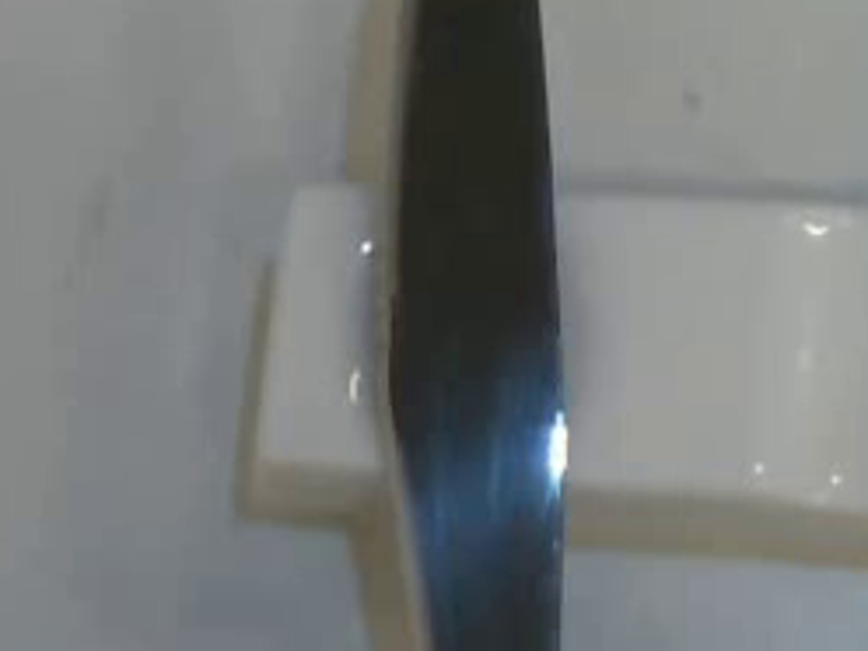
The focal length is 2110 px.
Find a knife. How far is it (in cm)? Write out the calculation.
Pixel: (474, 334)
Edges: (391, 330), (562, 322)
Size in pixels = √((562 - 391)² + (330 - 322)²) = 171 px
Physical size ≈ 1.4 cm
Distance = focal length × physical size / size in pixels = 2110 × 1.4 / 171 = 17.3 cm
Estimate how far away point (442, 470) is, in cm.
17.7
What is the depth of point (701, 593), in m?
0.220
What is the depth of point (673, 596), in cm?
22.0
